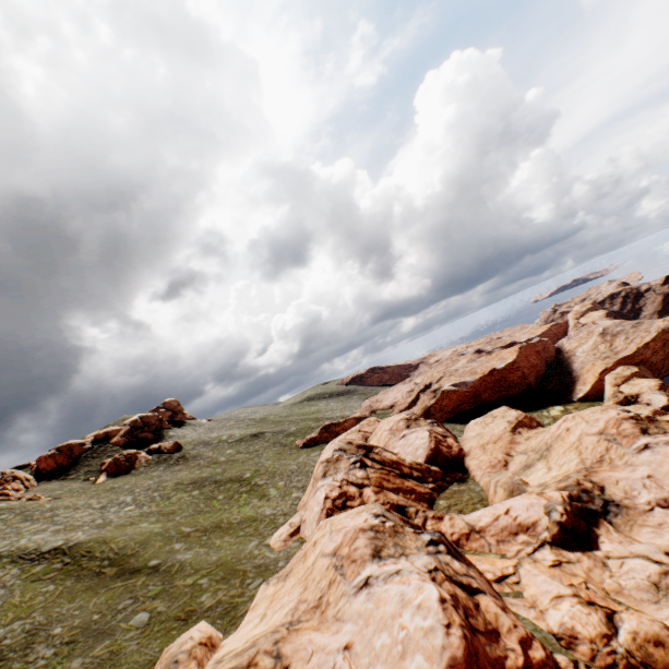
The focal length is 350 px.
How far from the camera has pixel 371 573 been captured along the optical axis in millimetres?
18654

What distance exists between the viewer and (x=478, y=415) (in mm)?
62812

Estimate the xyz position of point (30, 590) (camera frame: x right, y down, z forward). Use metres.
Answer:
(-24.40, 20.68, 27.29)

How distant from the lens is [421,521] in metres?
30.5

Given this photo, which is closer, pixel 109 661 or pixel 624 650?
pixel 624 650

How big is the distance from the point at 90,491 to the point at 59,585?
27237 millimetres

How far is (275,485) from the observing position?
45.9 metres

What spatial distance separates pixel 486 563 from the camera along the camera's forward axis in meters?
24.9

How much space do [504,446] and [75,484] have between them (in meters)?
64.8

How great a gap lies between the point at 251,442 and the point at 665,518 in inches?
2315

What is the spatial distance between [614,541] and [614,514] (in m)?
3.41

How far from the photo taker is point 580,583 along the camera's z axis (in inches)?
846

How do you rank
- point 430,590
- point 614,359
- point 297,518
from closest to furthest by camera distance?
point 430,590
point 297,518
point 614,359

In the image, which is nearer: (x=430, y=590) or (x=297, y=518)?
(x=430, y=590)

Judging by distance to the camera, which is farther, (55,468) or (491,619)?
(55,468)

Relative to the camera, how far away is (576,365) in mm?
68478

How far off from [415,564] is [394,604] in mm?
3293

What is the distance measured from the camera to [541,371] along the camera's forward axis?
243ft

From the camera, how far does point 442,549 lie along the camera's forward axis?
20301 millimetres

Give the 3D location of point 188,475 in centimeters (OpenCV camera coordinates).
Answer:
(-2299, 2238, 5416)

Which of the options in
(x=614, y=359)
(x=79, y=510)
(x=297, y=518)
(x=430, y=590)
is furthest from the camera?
(x=614, y=359)

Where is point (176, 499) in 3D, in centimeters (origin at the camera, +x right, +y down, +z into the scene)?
(-2108, 2216, 4582)

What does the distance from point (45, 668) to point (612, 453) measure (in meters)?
44.7
